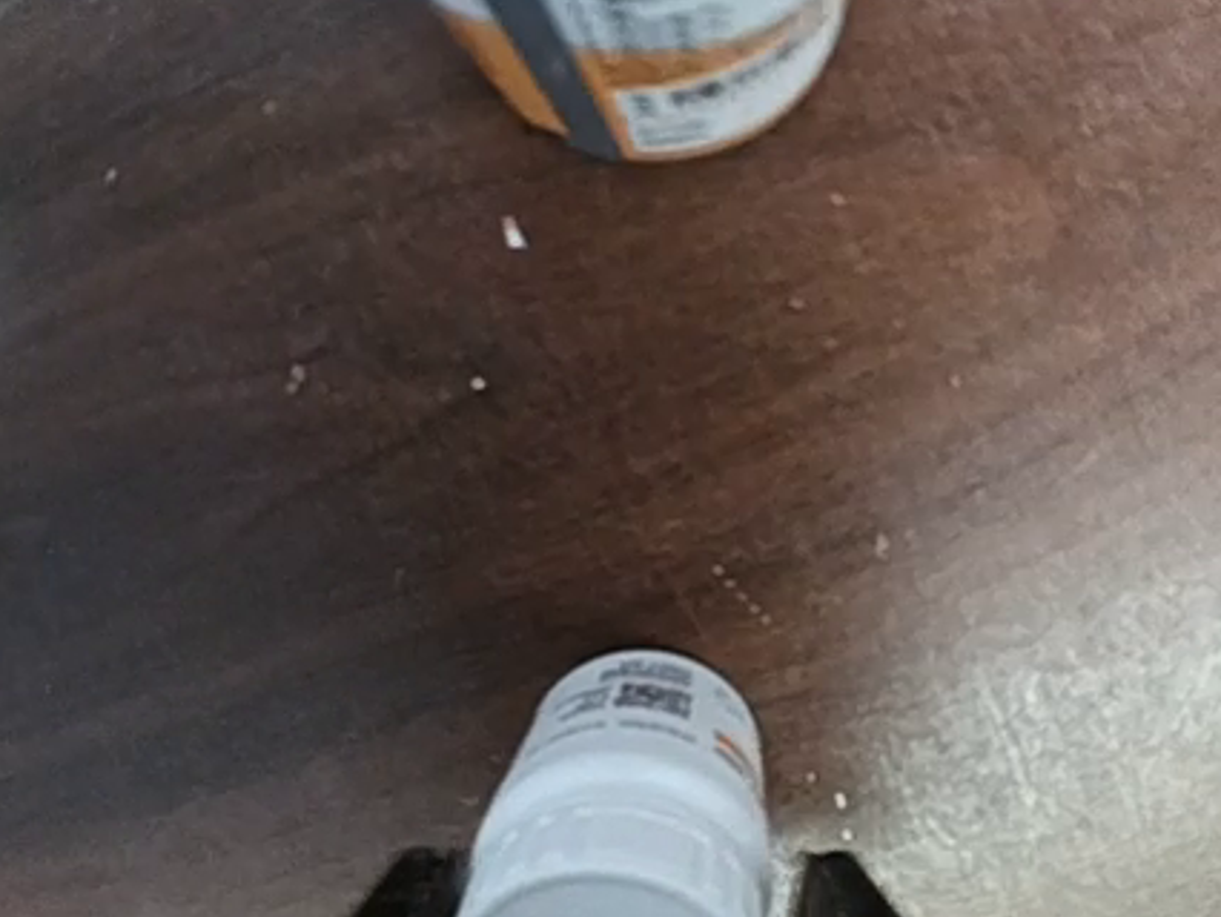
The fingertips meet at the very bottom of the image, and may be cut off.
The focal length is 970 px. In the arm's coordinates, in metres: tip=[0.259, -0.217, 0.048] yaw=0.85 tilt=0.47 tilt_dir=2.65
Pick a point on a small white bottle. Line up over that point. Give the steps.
Small white bottle: pixel (611, 872)
Where the gripper would land: (628, 898)
Offset right in the picture ~ 0.001 m
Offset up in the picture ~ 0.013 m
Picture right, in the arm's axes = (cos(yaw), sin(yaw)) = (cos(0.85), sin(0.85)) = (0.660, 0.751)
Picture up, in the arm's axes = (-sin(yaw), cos(yaw)) = (-0.751, 0.660)
Move = offset right * picture right + offset up * picture up = 0.001 * (0.660, 0.751) + 0.013 * (-0.751, 0.660) = (-0.009, 0.009) m
New position = tip + move = (0.259, -0.217) + (-0.009, 0.009) = (0.250, -0.208) m
Length of the move = sqrt((-0.009)**2 + 0.009**2) = 0.013 m
Lined up to begin with (within 0.02 m)? 0.013 < 0.02, so yes
